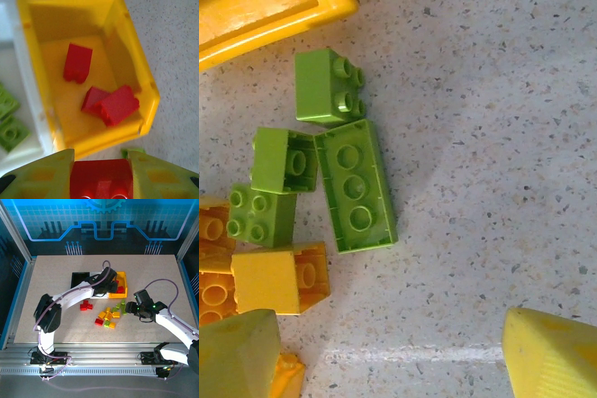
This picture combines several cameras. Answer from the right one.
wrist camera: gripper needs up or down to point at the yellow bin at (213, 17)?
Up.
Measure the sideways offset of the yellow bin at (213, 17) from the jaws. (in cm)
8.5 centimetres to the left.
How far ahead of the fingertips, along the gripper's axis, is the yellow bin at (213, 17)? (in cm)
About 12.0 centimetres.
